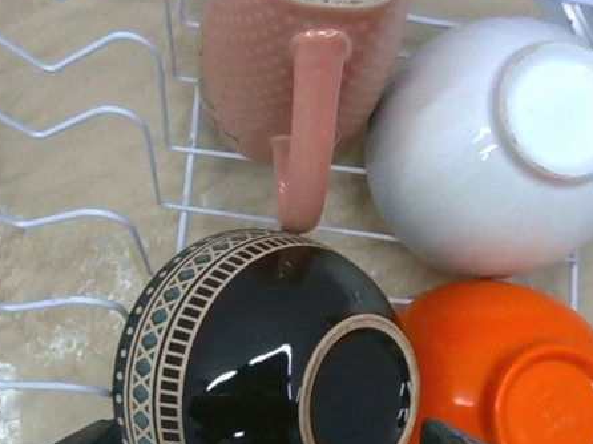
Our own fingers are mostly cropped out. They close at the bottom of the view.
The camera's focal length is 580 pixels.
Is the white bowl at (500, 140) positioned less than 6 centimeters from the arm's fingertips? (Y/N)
N.
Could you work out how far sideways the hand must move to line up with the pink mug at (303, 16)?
1.1 centimeters right.
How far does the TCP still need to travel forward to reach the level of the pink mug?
9.6 centimeters.
